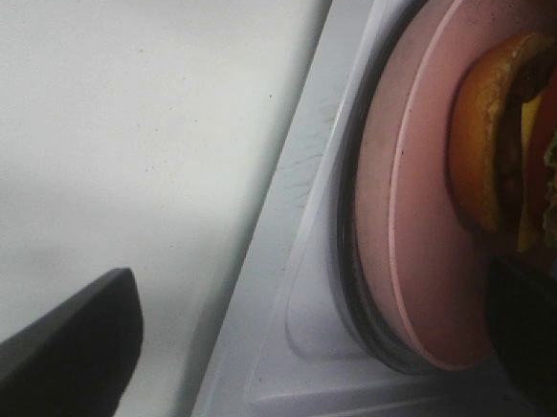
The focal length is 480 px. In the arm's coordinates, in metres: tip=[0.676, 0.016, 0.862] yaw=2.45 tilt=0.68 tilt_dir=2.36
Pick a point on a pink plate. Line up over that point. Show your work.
Pink plate: at (424, 266)
Spot straight below the gripper: (140, 163)
Offset right in the picture: about 0.121 m
Offset up in the picture: about -0.071 m
Picture right, in the arm's axes = (cos(yaw), sin(yaw)) = (cos(2.45), sin(2.45)) = (-0.770, 0.638)
Picture up, in the arm's axes = (-sin(yaw), cos(yaw)) = (-0.638, -0.770)
Move = offset right * picture right + offset up * picture up = 0.121 * (-0.770, 0.638) + (-0.071) * (-0.638, -0.770) = (-0.048, 0.132) m
New position = tip + move = (0.676, 0.016) + (-0.048, 0.132) = (0.628, 0.148) m
Distance to move = sqrt((-0.048)^2 + 0.132^2) = 0.140 m
Lined up before moving (within 0.02 m)? 0.140 >= 0.02, so no
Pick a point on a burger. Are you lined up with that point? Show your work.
Burger: at (530, 139)
Spot straight below the gripper: (140, 163)
Offset right in the picture: about 0.141 m
Offset up in the picture: about 0.005 m
Picture right, in the arm's axes = (cos(yaw), sin(yaw)) = (cos(2.45), sin(2.45)) = (-0.770, 0.638)
Picture up, in the arm's axes = (-sin(yaw), cos(yaw)) = (-0.638, -0.770)
Move = offset right * picture right + offset up * picture up = 0.141 * (-0.770, 0.638) + 0.005 * (-0.638, -0.770) = (-0.112, 0.086) m
New position = tip + move = (0.676, 0.016) + (-0.112, 0.086) = (0.564, 0.102) m
Distance to move = sqrt((-0.112)^2 + 0.086^2) = 0.141 m
Lined up (within 0.02 m)? 0.141 >= 0.02, so no
